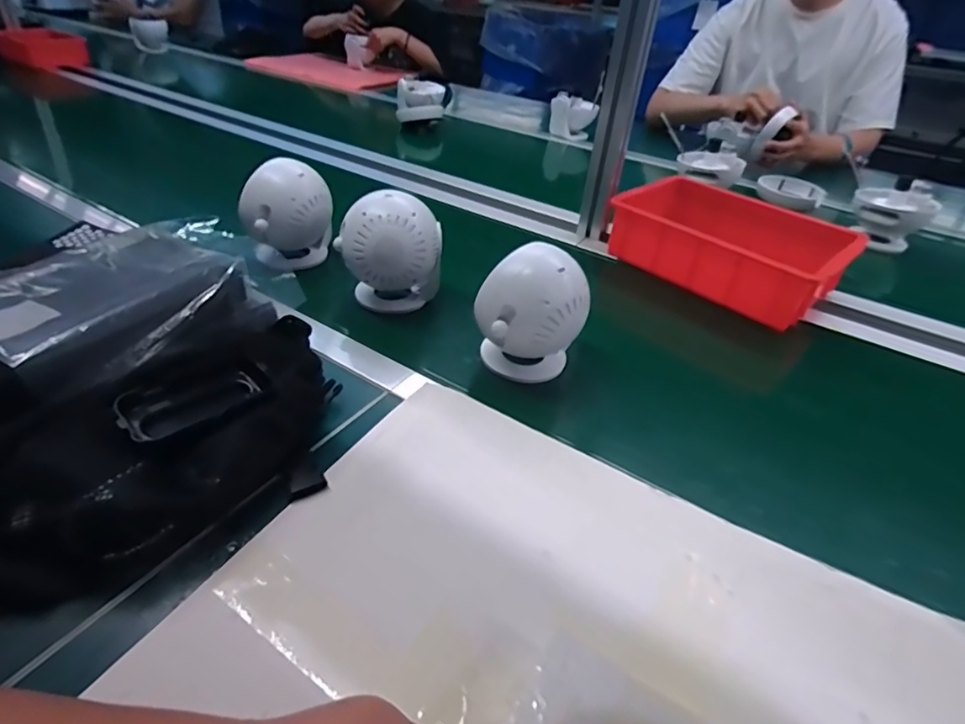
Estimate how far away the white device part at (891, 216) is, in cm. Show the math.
Opposite edges: (852, 206), (941, 206)
Real span ~ 15.0 cm
Span in the image = 941 - 852 = 89 px
Focal length ~ 530 px
Depth = focal length * real span / span in the image = 530 * 15.0 / 89 = 89.3 cm
